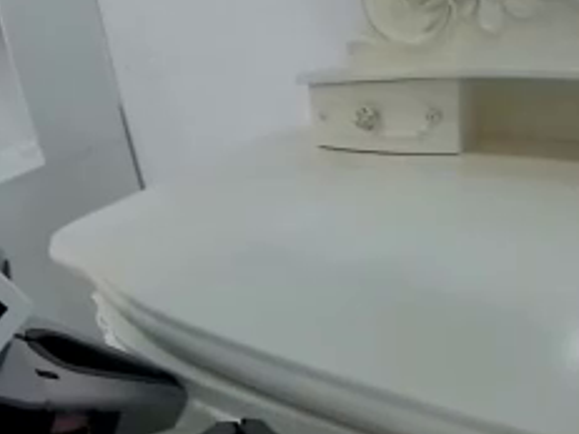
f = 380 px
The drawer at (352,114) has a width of 0.071 metres.
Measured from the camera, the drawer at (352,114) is 0.389 metres away.
